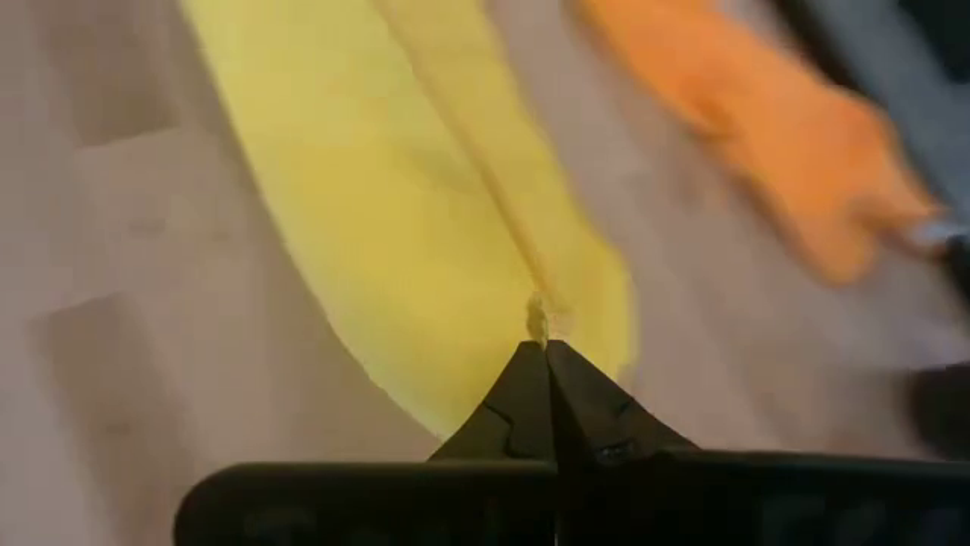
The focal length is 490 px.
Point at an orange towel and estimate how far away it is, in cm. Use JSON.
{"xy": [799, 135], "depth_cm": 34.4}
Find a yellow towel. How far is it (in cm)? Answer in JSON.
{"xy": [366, 82], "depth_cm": 28.6}
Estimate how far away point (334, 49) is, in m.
0.287
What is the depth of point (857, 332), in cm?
36.1
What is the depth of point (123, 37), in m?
0.262
